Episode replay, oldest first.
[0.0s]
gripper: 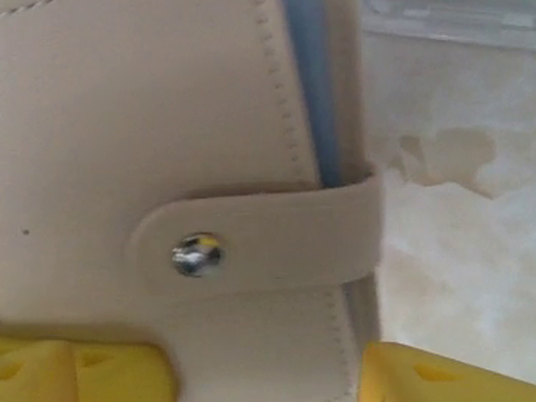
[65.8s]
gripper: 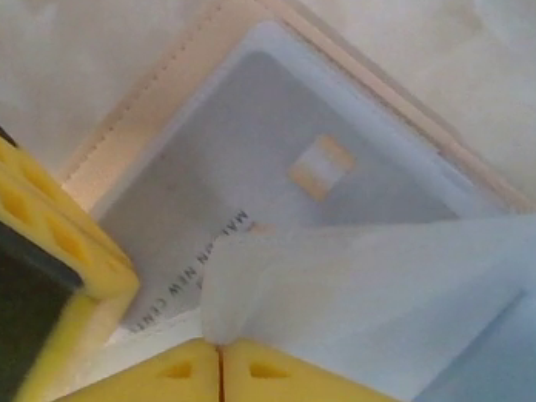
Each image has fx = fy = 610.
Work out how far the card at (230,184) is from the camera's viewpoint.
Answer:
13.3 cm.
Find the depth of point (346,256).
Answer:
Estimated at 12.0 cm.
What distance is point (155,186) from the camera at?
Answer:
Point (155,186) sits about 13.6 cm away.
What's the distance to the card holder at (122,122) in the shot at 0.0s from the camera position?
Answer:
Looks like 10.2 cm.
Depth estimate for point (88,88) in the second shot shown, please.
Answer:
It's roughly 14.3 cm from the lens.
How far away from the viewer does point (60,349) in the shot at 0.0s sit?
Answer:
About 8.6 cm from the camera.
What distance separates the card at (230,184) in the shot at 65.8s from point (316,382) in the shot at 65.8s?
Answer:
6.2 cm
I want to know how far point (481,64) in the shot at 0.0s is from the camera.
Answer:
The camera is 25.8 cm from point (481,64) in the shot at 0.0s.
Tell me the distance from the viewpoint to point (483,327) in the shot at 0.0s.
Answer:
Around 24.7 cm.
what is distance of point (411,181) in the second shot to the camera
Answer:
12.7 cm.
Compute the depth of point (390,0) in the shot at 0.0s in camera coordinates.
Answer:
Roughly 28.1 cm from the viewpoint.
